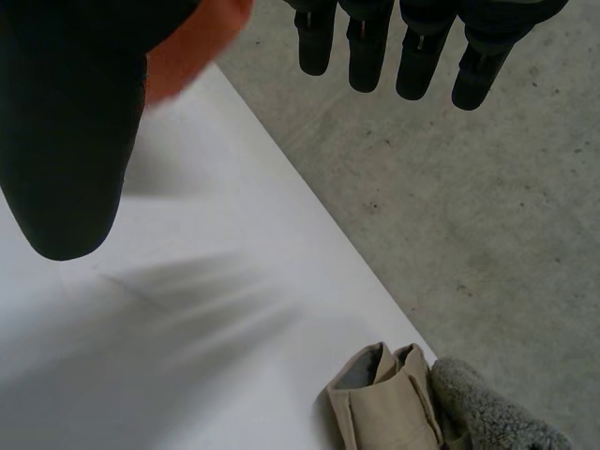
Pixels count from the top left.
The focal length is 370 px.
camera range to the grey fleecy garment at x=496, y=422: 0.216 metres.
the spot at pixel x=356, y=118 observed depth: 0.689 metres.
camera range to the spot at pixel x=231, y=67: 0.798 metres.
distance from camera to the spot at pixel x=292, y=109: 0.742 metres.
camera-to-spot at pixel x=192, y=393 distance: 0.215 metres.
